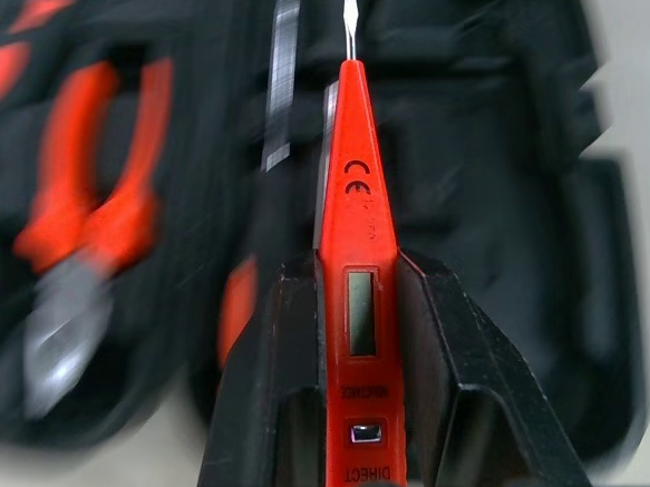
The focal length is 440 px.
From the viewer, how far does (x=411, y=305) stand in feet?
0.25

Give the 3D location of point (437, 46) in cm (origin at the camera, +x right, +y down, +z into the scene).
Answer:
(4.5, -8.0, 17.8)

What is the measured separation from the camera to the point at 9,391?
13.7 centimetres

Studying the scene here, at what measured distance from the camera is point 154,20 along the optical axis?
0.614 ft

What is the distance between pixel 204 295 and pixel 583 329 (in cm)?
12.0

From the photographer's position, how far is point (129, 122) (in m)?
0.17

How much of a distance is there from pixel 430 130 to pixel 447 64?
41mm

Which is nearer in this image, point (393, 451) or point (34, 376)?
point (393, 451)

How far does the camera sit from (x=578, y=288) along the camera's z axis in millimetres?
143

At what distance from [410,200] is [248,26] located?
3.99 inches

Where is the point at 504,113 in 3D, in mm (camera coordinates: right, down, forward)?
(73, -53, 179)

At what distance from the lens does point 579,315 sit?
139 millimetres

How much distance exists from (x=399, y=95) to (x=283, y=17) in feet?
0.21

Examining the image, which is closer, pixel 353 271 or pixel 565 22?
pixel 353 271

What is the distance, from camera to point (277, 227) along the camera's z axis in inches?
5.92

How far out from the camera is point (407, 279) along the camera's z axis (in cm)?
8.2

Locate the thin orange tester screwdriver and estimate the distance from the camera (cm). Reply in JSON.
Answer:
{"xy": [353, 229], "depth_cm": 8.9}
